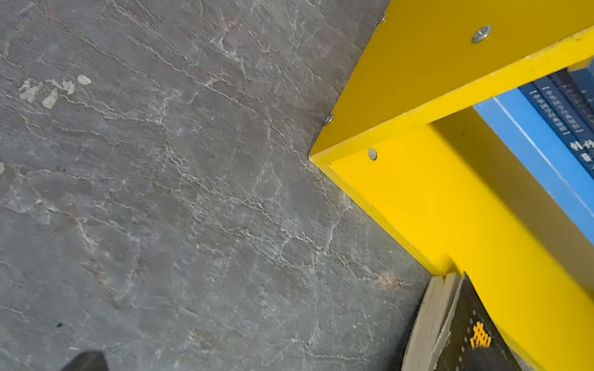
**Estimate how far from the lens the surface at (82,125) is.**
~9.0 in

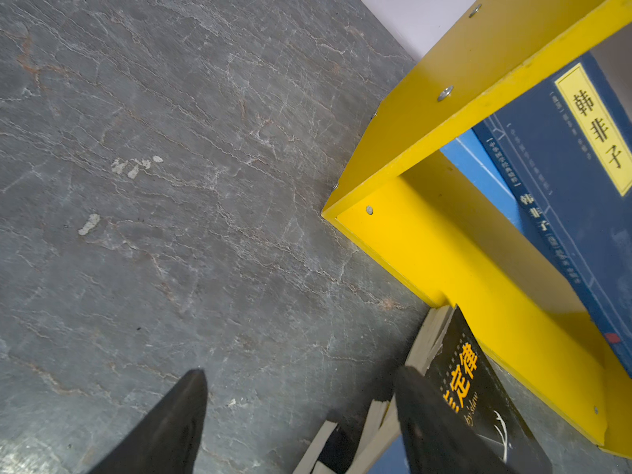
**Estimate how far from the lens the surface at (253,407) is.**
~8.1 in

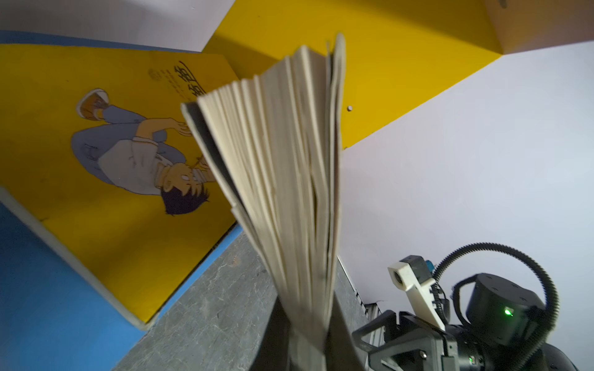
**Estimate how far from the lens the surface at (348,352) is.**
~2.4 in

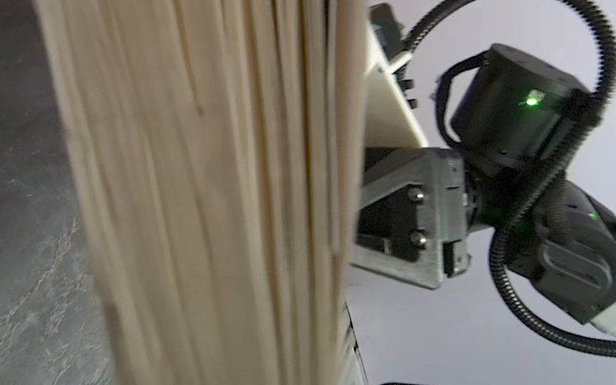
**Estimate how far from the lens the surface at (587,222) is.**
~14.4 in

